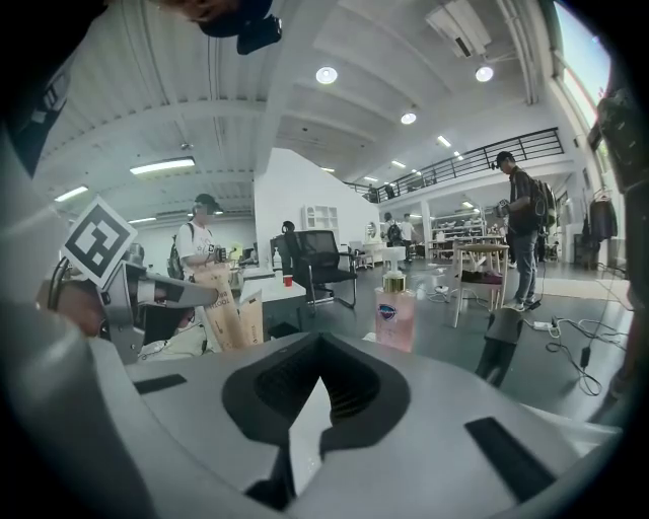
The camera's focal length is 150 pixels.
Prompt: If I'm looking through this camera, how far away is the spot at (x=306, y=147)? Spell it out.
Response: six hundred three centimetres

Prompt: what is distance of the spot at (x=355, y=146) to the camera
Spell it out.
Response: six hundred twenty-one centimetres

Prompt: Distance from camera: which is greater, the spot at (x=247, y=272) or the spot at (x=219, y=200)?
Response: the spot at (x=219, y=200)

